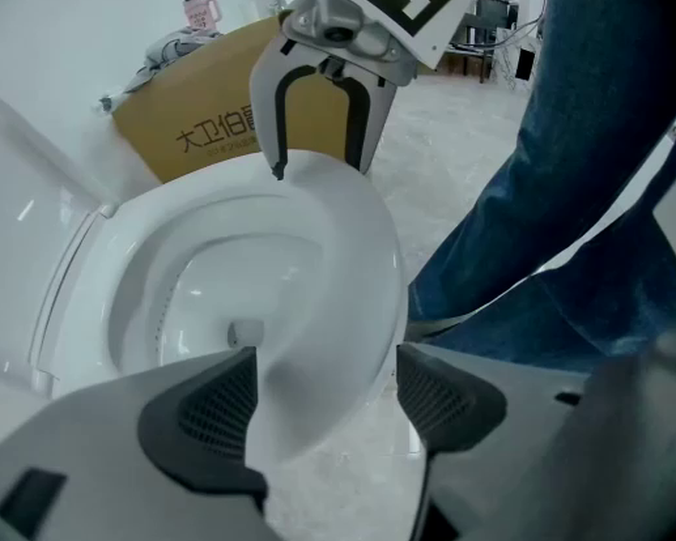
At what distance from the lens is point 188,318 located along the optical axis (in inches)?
13.39

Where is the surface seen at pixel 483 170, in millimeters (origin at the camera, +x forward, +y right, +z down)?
(788, 729, -483)

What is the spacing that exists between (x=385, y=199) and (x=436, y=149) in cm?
51.2

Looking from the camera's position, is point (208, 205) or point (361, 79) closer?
point (361, 79)

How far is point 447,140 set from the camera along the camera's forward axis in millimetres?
932

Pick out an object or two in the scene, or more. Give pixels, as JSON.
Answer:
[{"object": "toilet seat", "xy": [332, 264]}]

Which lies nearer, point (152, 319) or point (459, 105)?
point (152, 319)

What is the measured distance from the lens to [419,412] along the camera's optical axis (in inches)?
2.75

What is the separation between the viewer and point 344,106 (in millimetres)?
429

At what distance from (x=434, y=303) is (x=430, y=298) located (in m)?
0.014

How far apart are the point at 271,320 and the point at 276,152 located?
0.361m

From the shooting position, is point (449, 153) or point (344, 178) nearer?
point (344, 178)

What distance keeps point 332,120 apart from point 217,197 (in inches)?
16.77

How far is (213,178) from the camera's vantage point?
0.690 feet

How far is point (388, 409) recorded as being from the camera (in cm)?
48.4

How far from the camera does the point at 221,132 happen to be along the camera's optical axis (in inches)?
17.81

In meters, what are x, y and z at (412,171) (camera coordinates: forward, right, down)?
(0.823, 0.351, -0.454)

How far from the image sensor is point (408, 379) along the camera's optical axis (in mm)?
76
